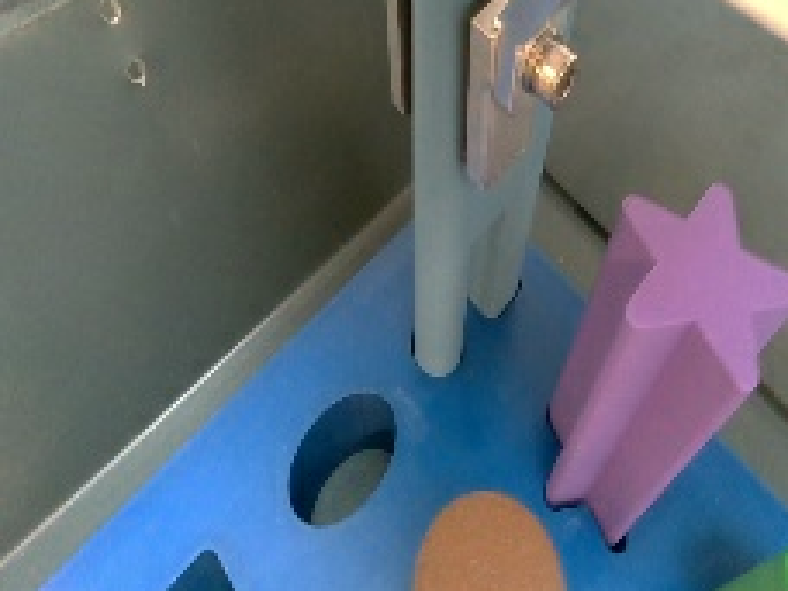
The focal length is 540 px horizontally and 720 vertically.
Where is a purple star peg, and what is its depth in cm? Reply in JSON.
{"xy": [679, 323], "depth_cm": 12.1}
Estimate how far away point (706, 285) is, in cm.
12.5
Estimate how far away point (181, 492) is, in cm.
19.6
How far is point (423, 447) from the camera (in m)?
0.21
